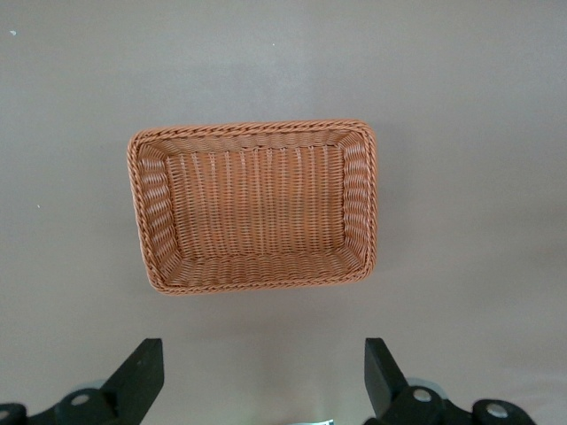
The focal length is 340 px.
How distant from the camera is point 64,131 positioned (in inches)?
19.86

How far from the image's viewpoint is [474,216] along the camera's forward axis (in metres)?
0.582

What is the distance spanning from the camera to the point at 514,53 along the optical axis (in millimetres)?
525

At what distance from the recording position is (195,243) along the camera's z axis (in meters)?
0.555

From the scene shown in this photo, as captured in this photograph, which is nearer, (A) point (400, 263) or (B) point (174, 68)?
(B) point (174, 68)

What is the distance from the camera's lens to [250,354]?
0.612 m

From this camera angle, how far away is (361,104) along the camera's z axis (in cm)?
52.6

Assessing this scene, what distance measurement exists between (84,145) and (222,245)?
0.841 ft

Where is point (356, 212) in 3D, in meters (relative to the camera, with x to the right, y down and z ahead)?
(0.109, -0.005, 0.531)

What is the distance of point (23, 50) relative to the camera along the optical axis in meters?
0.477

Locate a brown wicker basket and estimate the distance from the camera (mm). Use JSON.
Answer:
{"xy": [150, 213], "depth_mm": 494}

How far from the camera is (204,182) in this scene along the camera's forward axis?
20.90 inches

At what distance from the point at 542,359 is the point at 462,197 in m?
0.382

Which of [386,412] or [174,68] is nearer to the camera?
[386,412]

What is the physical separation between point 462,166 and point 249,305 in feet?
1.397

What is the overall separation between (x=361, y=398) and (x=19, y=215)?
2.196 ft

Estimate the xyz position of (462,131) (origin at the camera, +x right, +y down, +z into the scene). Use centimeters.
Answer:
(28.3, -13.6, 54.7)

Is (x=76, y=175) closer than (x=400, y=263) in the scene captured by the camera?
Yes
